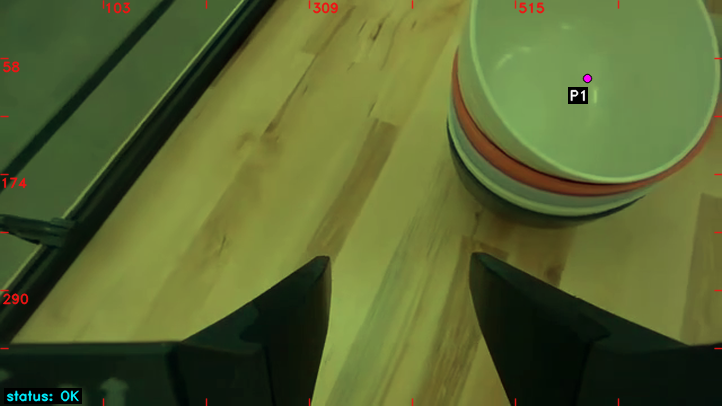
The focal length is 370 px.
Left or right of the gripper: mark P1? Right, as far as I can tell.
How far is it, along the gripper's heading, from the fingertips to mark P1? That'd be 15.7 cm.
